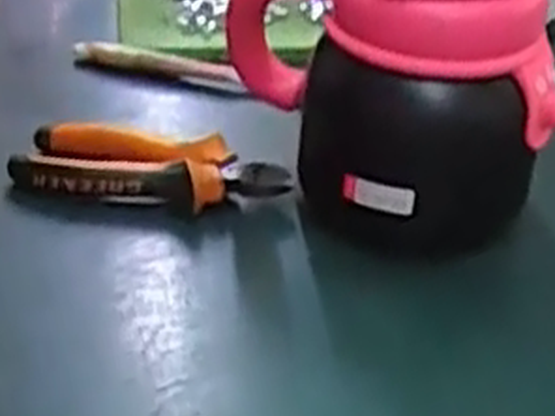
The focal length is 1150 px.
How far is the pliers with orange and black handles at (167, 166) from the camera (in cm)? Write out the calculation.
Edge pixels: (9, 157), (294, 184)
Real span ≈ 15.9 cm
Apparent span = √((294 − 9)² + (184 − 157)²) = 286 px
Distance from the camera = focal length × real span ÷ apparent span = 1150 × 15.9 ÷ 286 = 63.9 cm
